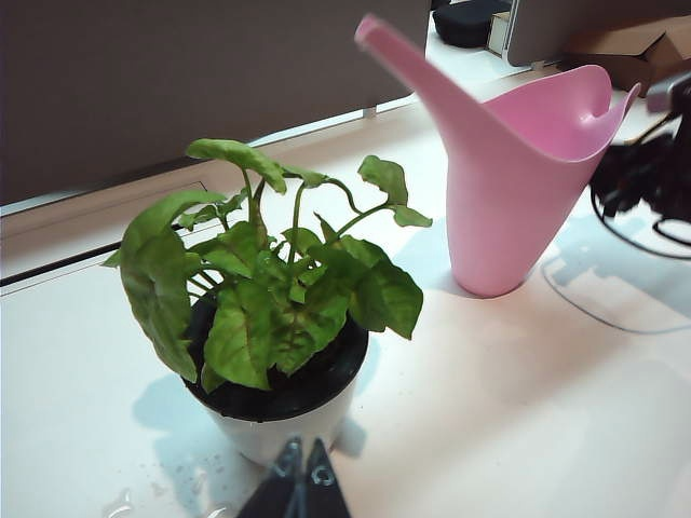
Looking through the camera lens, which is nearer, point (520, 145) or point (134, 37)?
point (520, 145)

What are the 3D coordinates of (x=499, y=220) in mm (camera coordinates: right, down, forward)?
(132, -36, 448)

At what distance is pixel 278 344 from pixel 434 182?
0.50 meters

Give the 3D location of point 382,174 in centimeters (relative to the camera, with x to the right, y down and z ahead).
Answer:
(1.7, -5.3, 30.0)

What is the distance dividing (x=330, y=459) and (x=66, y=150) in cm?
50.6

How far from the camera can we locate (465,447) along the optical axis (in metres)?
0.42

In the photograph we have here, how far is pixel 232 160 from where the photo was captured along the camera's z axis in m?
0.28

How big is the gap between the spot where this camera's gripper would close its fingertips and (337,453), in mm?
342

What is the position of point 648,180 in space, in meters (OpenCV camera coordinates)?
(0.283, -0.077, 0.475)

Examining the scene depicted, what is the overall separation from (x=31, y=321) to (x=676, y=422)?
63.3 centimetres

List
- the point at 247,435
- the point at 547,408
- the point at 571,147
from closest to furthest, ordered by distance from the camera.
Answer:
the point at 247,435
the point at 547,408
the point at 571,147

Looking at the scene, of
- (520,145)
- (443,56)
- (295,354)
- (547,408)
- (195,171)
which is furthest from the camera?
(443,56)

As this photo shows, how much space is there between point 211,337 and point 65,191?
56.5 cm

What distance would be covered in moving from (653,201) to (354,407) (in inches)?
13.76

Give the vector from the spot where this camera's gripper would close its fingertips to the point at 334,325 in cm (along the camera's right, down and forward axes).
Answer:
(-0.2, -0.4, 16.2)

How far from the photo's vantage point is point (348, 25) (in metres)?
0.71

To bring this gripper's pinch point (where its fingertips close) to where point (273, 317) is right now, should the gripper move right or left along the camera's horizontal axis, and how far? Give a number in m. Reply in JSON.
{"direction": "left", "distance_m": 0.034}

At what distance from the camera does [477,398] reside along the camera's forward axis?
452mm

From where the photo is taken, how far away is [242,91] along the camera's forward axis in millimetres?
693

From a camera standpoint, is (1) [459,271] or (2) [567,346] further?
(1) [459,271]

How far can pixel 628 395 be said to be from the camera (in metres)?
0.46

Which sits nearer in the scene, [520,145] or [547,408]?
[520,145]

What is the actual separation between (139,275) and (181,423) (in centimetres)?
26.3

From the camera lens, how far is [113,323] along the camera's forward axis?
514 millimetres

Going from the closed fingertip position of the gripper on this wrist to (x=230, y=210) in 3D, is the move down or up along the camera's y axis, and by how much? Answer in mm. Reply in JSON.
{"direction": "up", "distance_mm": 70}

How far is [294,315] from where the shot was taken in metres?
0.27

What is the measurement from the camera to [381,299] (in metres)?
0.27
